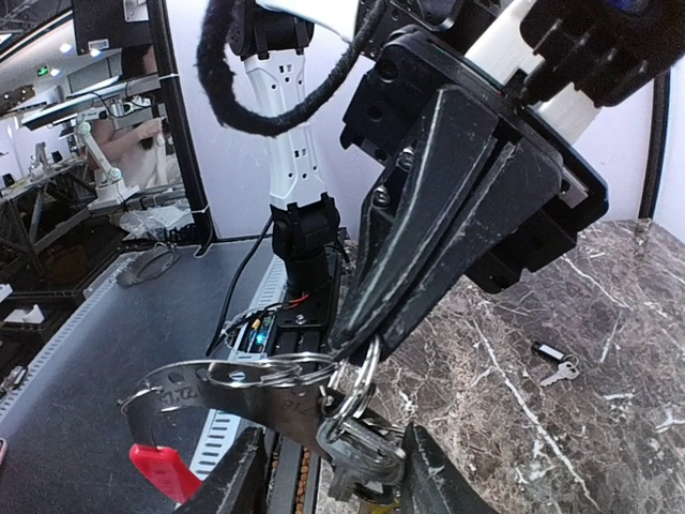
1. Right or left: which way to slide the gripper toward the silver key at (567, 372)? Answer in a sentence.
I'm going with right.
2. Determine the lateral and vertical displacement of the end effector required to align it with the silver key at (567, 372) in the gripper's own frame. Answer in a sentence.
You'd move 26.0 cm right and 17.2 cm down.
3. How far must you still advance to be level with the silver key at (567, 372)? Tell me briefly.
Roughly 18.8 cm ahead of the tips.
